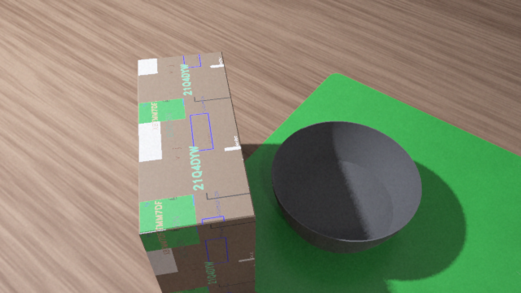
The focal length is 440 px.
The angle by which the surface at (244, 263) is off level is 90 deg.
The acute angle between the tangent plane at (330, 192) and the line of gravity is 90 deg.
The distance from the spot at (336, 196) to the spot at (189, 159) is 17.3 centimeters.
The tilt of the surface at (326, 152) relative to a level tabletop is 69 deg.
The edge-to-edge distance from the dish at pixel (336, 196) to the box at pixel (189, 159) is 2.7 centimeters.
